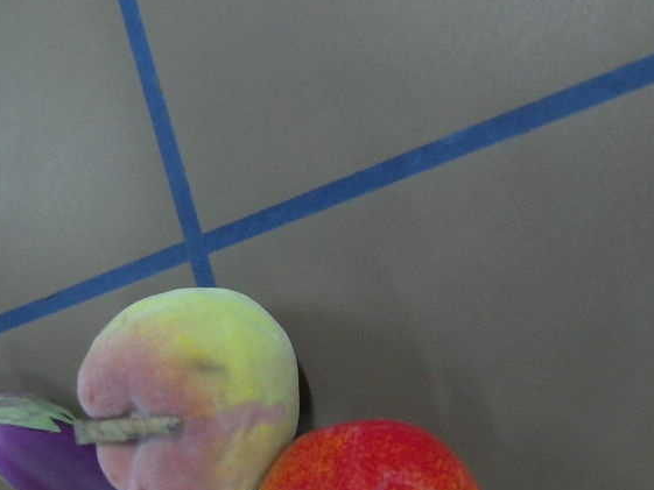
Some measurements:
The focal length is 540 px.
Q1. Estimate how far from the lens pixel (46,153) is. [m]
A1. 0.288 m.

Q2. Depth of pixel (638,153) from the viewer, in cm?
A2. 19.0 cm.

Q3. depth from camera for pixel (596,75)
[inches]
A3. 7.7 in.

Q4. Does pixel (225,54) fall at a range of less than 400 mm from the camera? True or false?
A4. True.

